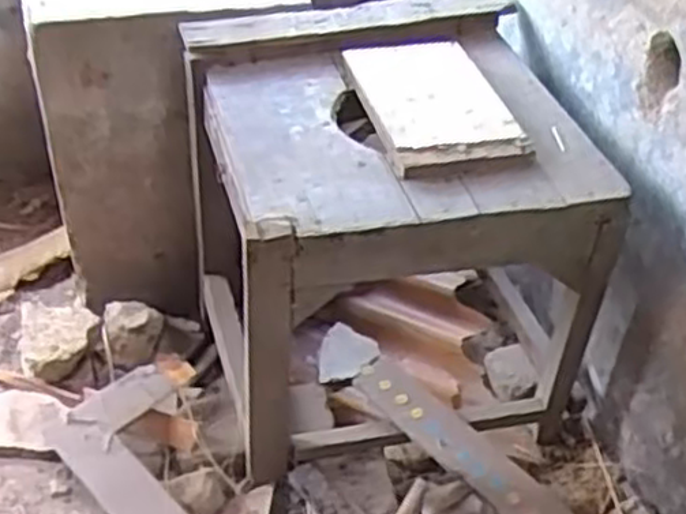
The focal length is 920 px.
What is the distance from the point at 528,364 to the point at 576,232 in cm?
37.0

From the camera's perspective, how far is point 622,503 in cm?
114.8

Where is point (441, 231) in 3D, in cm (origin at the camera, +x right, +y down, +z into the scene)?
(10.0, -2.6, 93.1)

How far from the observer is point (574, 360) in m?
1.143

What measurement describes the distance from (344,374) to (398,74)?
444mm

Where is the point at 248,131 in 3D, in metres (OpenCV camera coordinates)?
(-0.105, -0.141, 1.038)

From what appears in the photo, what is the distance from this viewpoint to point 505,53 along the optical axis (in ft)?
3.831

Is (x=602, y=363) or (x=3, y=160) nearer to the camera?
(x=602, y=363)

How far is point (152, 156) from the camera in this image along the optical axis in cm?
124.0

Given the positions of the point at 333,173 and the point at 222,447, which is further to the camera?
the point at 222,447

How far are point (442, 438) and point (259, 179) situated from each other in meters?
0.407

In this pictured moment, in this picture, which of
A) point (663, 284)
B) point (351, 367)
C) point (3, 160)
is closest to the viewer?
point (663, 284)

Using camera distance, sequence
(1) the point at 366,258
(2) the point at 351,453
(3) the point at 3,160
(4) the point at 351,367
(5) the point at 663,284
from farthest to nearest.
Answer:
(3) the point at 3,160 → (4) the point at 351,367 → (2) the point at 351,453 → (5) the point at 663,284 → (1) the point at 366,258

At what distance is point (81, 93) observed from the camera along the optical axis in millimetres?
1178

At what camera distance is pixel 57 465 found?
1160 millimetres

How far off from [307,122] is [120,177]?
337mm

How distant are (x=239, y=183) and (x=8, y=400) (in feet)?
1.618

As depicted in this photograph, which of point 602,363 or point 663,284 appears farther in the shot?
point 602,363

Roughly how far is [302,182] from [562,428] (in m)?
0.570

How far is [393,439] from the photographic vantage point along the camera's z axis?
1.171 metres

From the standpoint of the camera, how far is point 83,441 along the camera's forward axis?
1.150m

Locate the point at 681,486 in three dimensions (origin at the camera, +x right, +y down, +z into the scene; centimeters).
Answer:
(40.4, 27.4, 108.9)

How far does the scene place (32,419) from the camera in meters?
1.195
